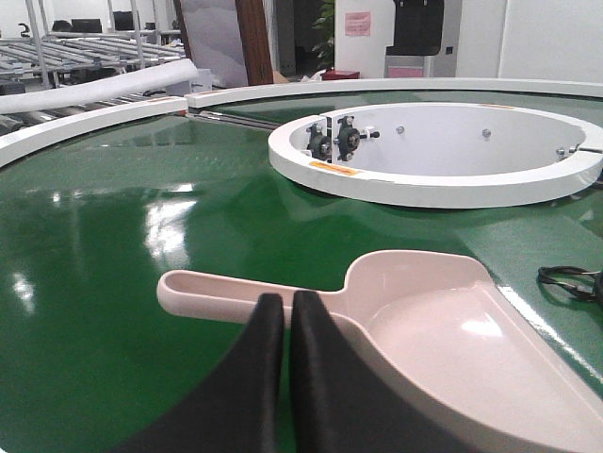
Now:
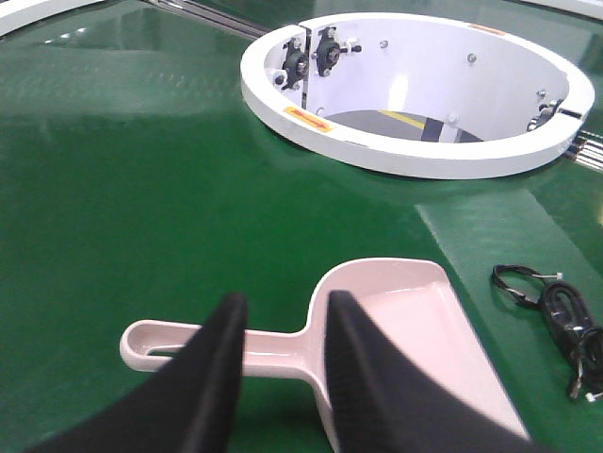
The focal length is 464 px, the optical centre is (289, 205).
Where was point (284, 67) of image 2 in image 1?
[308, 148]
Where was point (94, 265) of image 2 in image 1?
[131, 287]
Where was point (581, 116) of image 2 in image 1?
[602, 152]
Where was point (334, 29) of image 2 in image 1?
[352, 118]
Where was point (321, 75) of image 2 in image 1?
[344, 159]
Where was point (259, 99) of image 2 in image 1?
[286, 158]
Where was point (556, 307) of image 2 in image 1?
out of view
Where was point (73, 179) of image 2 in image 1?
[115, 229]
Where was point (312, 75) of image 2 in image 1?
[335, 158]
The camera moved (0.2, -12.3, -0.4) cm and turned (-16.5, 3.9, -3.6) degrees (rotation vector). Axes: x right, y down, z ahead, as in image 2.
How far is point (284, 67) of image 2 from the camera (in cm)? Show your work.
Same point in image 1: (308, 148)
Lens distortion: small
Without the rotation = (308, 148) rotated by (16.5, -3.9, 3.6) degrees = (285, 4)
Parallax in y = 4 − 67 = -63 px
Pixels from centre = 4 − 205 = -201 px
Depth = (focal length × move down − pixels from centre × move ahead) / parallax = (464 × (-12.3) − (-201) × (-0.4)) / (-63) = (-5707.2 − 80.4) / (-63) = -5787.6 / (-63) = 91.9 cm
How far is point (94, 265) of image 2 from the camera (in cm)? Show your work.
Same point in image 1: (131, 287)
Lens distortion: small
Without the rotation = (131, 287) rotated by (16.5, -3.9, 3.6) degrees = (95, 141)
Parallax in y = 141 − 265 = -124 px
Pixels from centre = 141 − 205 = -64 px
Depth = (focal length × move down − pixels from centre × move ahead) / parallax = (464 × (-12.3) − (-64) × (-0.4)) / (-124) = (-5707.2 − 25.6) / (-124) = -5732.8 / (-124) = 46.2 cm
